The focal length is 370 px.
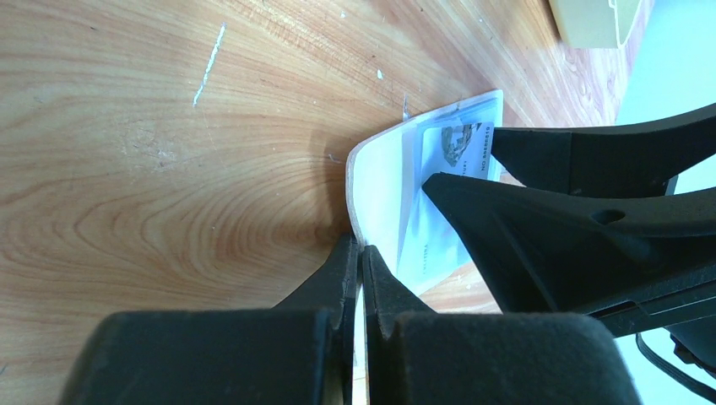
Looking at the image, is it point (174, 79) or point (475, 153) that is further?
point (475, 153)

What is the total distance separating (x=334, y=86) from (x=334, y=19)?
0.022 metres

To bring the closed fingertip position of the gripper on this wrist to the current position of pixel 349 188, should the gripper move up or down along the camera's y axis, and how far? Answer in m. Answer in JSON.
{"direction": "up", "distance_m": 0.025}

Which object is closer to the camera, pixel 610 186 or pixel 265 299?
pixel 265 299

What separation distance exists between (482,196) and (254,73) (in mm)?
102

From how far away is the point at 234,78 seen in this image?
102mm

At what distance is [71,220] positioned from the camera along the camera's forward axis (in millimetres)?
81

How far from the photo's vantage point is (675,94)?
2.149 feet

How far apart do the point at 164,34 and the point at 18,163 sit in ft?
0.136

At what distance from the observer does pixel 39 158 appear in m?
0.075

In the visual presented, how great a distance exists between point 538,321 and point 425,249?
164 millimetres

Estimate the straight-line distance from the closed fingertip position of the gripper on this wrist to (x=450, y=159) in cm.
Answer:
7.5

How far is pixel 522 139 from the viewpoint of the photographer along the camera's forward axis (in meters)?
0.203

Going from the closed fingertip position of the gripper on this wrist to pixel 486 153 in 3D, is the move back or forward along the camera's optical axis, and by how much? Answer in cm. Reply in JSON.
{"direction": "forward", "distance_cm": 5.9}

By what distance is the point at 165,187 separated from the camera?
0.095 m

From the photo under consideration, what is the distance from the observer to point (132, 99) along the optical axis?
0.277 ft

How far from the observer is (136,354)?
0.032m

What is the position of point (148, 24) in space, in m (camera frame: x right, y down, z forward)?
(-0.050, -0.042, 0.083)

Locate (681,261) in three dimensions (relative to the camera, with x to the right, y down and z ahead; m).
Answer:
(0.097, 0.017, 0.110)

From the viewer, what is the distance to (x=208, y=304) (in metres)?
0.114

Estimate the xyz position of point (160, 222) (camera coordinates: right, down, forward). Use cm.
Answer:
(-5.4, 0.4, 9.6)

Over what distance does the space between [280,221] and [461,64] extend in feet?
0.428

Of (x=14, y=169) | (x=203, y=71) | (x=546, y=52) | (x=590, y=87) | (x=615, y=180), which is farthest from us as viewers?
(x=590, y=87)

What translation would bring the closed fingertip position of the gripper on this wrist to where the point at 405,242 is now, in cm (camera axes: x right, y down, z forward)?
(2.1, 0.0, 3.1)

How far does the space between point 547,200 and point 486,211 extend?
0.026 meters

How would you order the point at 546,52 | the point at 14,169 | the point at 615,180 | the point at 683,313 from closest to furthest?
1. the point at 14,169
2. the point at 683,313
3. the point at 615,180
4. the point at 546,52

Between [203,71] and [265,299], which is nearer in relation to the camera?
[203,71]
